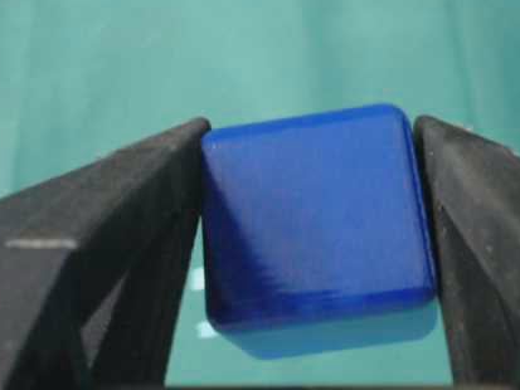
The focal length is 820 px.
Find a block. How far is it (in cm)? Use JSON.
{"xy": [316, 213], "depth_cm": 14.1}
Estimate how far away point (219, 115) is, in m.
0.420
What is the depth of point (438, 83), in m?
0.446
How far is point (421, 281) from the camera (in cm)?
13.5
